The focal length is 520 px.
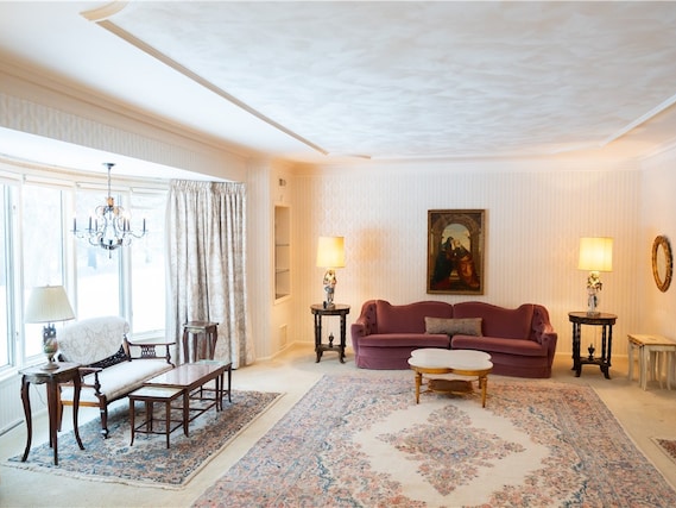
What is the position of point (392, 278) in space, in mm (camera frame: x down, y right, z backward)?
(369, 810, -7598)

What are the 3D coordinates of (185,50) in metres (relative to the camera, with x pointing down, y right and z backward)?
(-1.13, -0.85, -2.90)

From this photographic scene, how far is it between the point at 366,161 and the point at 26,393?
4967 mm

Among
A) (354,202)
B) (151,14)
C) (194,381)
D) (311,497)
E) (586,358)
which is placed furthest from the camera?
(354,202)

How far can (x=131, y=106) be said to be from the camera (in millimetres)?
4104

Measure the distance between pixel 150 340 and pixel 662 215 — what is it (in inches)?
255

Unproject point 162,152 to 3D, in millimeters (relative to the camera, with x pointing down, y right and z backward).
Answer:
(-945, -1642, -4862)

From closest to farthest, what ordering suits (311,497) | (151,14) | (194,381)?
(151,14)
(311,497)
(194,381)

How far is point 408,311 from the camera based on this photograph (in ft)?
23.5

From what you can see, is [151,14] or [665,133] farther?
[665,133]

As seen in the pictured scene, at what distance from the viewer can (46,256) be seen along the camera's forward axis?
539cm

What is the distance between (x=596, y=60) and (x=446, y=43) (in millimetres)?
976

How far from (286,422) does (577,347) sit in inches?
149

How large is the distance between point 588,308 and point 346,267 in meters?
3.37

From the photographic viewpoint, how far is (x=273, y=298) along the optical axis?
280 inches

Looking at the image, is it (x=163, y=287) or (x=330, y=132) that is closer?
(x=330, y=132)

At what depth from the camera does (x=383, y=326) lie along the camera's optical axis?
7.12 meters

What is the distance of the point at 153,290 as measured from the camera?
22.0 ft

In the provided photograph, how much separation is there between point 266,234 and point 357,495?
13.4 ft

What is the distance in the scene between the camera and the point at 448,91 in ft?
12.2

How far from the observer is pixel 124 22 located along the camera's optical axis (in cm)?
251

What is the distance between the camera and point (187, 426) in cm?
441

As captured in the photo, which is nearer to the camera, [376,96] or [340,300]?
[376,96]
